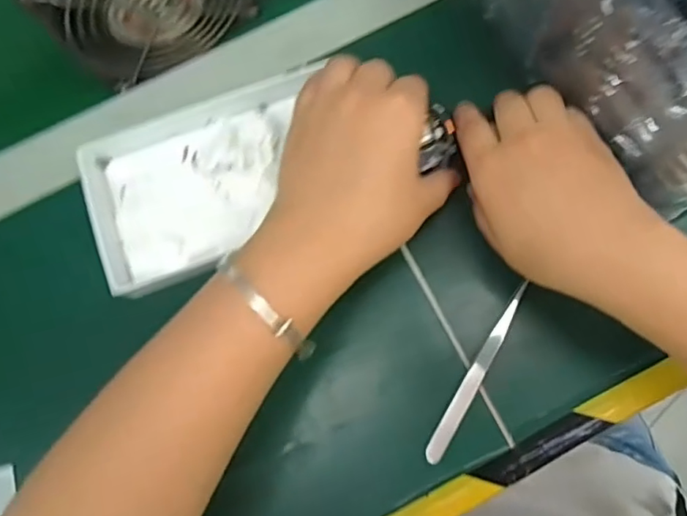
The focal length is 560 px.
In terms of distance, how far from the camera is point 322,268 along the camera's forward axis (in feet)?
0.847

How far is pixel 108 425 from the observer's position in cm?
25.8

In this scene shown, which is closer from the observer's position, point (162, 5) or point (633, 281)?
point (633, 281)

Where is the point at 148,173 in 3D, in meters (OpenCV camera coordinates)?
(-0.128, -0.056, 0.383)

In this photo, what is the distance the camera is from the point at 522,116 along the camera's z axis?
309mm

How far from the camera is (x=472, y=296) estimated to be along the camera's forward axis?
15.14 inches

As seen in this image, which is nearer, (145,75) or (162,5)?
(162,5)

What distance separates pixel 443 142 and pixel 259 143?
11.6 centimetres

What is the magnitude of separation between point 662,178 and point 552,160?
6.4 cm

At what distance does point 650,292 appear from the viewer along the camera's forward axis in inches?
10.18

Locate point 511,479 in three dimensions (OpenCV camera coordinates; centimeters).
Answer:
(9.9, 12.8, 32.1)

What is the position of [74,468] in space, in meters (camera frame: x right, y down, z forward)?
(-0.114, 0.090, 0.255)

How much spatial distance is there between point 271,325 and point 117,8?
0.721 ft

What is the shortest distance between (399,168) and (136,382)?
0.522 ft

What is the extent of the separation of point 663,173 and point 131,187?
0.325 metres

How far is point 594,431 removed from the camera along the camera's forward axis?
321mm

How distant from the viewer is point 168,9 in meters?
0.356

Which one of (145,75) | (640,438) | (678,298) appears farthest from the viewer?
(640,438)

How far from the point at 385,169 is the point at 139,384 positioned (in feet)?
0.497

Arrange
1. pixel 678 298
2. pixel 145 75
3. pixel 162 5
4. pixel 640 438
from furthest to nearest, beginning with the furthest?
pixel 640 438 > pixel 145 75 > pixel 162 5 > pixel 678 298

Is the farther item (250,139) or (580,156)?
(250,139)

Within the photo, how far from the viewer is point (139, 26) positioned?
356 millimetres

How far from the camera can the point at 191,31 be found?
0.382 meters
